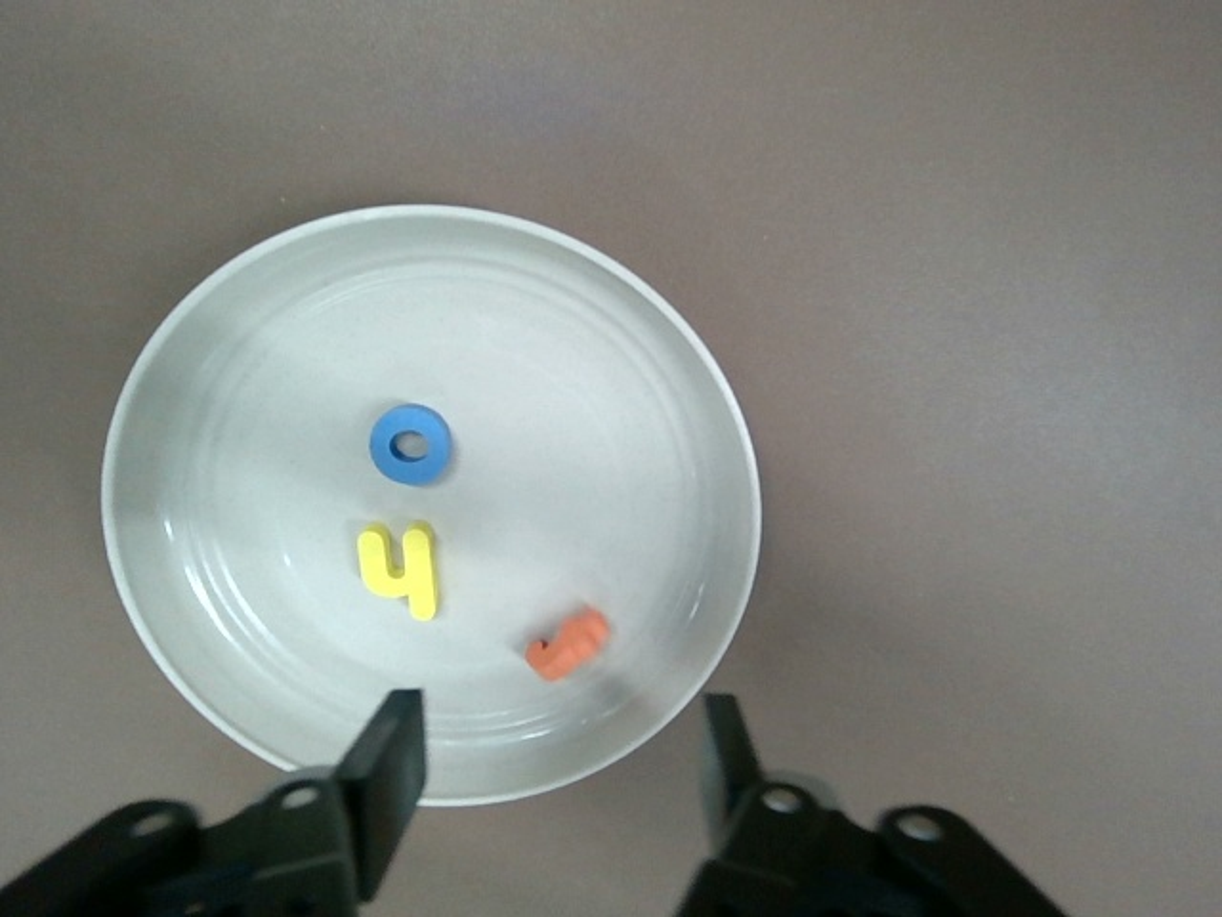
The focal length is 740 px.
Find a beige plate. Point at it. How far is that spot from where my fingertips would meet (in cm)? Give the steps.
Where the fingertips would meet: at (567, 730), depth: about 16.4 cm
Beige plate: at (230, 344), depth: about 21.7 cm
Ahead = object depth - fingertip depth = 21.7 - 16.4 = 5.3 cm
Right of the fingertips: about -10.3 cm
Down from the fingertips: about -9.4 cm
Total distance = sqrt(ahead^2 + right^2 + down^2) = sqrt(5.3^2 + (-10.3)^2 + (-9.4)^2) = 14.9 cm
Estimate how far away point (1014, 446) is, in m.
0.260
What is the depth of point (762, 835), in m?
0.105
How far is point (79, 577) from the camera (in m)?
0.248
